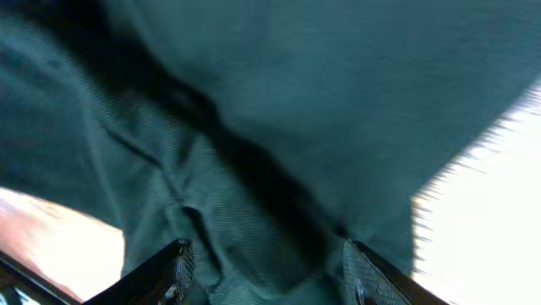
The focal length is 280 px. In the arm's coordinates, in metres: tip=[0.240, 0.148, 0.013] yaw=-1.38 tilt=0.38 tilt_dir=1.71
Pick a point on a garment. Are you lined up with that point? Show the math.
Garment: pixel (361, 85)
Where the gripper would land: (271, 245)
Offset right in the image ≈ 0.022 m
Offset up in the image ≈ 0.055 m
Image right, in the arm's axes = (cos(yaw), sin(yaw)) = (cos(-1.38), sin(-1.38)) = (0.190, -0.982)
Image up, in the arm's axes = (-sin(yaw), cos(yaw)) = (0.982, 0.190)
Move = offset right · image right + offset up · image up = 0.022 · (0.190, -0.982) + 0.055 · (0.982, 0.190) = (0.058, -0.011) m
Goal = tip + move = (0.240, 0.148) + (0.058, -0.011) = (0.298, 0.137) m
Distance to move = √(0.058² + (-0.011)²) = 0.059 m
Lined up (within 0.02 m)? 0.059 ≥ 0.02, so no
